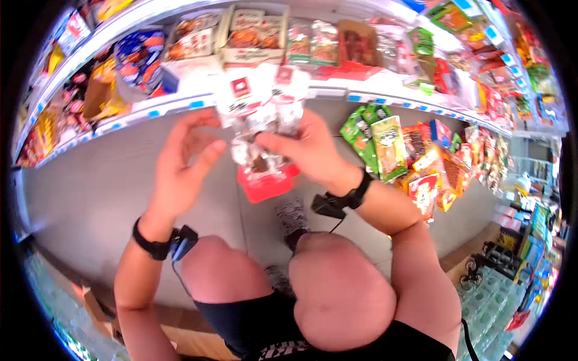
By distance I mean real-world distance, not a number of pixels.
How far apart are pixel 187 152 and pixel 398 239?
15.88 inches

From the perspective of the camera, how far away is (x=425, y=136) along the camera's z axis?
0.705 m

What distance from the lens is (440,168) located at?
647mm

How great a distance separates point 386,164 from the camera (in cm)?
67.6

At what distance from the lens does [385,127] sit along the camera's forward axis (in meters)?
0.633

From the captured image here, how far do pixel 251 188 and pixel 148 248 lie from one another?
192 millimetres

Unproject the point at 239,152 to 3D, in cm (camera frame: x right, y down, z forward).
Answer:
(-7.4, -3.3, 24.5)

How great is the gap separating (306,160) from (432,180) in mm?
714

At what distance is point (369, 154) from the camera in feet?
2.155

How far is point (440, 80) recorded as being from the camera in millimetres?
465

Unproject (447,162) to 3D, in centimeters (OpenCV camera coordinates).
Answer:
(77.5, -7.4, 68.3)

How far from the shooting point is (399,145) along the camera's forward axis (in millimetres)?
660

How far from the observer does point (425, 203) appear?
66.9cm

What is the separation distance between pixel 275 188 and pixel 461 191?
3.334 feet

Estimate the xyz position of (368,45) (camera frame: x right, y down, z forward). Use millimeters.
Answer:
(241, -422, 442)

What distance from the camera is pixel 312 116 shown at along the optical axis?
0.243 metres
